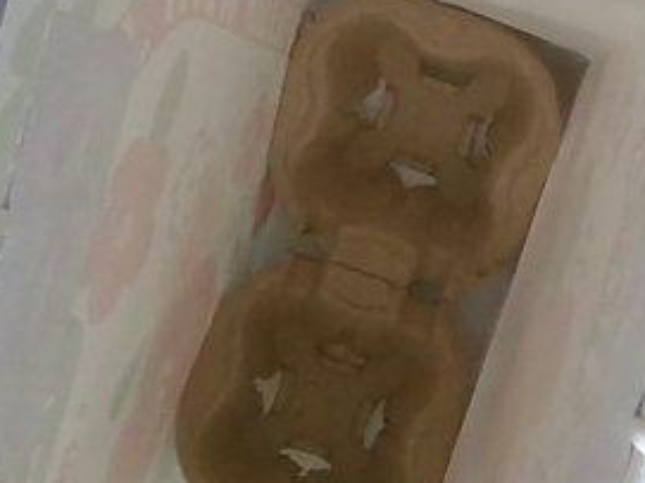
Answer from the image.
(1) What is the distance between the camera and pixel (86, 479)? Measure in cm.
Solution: 26.7 cm
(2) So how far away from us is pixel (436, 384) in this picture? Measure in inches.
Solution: 14.4 in
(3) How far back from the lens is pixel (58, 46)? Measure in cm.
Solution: 16.2 cm
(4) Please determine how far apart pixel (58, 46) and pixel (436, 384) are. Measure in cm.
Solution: 24.0 cm
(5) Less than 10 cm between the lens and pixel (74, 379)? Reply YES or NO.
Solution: NO
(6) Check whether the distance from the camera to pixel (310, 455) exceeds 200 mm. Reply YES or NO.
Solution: YES
